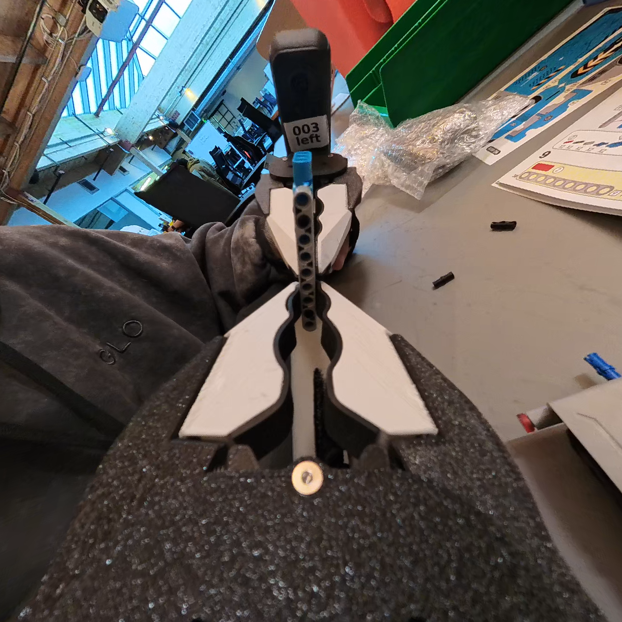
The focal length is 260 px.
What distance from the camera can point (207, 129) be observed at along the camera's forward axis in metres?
4.501

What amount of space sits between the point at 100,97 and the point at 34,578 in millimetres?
7429

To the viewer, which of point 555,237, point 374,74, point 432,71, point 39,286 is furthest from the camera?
point 374,74

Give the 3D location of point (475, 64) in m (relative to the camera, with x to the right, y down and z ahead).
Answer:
(0.213, -0.319, 0.338)

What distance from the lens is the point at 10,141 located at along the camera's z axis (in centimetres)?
385.4

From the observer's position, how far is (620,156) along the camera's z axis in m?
0.167

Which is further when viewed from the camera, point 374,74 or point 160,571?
point 374,74

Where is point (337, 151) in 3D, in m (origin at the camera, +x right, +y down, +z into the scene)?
(0.042, -0.255, 0.416)

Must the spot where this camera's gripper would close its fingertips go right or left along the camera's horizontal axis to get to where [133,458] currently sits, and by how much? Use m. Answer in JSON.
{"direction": "left", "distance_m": 0.039}

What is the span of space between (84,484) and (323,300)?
0.264 meters

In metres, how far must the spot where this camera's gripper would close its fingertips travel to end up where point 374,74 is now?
0.544

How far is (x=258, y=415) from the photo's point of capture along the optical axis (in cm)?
6.7

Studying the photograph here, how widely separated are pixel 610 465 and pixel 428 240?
0.670 ft

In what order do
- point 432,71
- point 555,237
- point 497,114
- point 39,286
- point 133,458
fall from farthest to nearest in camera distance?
point 432,71, point 39,286, point 497,114, point 555,237, point 133,458

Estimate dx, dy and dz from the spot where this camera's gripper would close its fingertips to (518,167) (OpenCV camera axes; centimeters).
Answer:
(18.0, -10.9, 7.3)

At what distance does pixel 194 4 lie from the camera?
455.5cm

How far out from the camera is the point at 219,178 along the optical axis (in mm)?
3626

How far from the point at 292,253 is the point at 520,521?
15.9 centimetres

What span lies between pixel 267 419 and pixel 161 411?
2.8 centimetres

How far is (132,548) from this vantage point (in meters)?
0.043

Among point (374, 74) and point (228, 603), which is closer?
point (228, 603)

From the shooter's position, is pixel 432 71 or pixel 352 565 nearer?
pixel 352 565

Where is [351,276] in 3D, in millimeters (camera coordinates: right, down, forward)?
(46, -39, 298)

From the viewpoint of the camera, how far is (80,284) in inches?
11.54

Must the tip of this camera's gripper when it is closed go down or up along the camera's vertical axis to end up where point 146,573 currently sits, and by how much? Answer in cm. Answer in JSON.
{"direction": "down", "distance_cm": 5.6}

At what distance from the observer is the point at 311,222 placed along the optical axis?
0.343 feet

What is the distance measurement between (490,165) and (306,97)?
0.183 metres
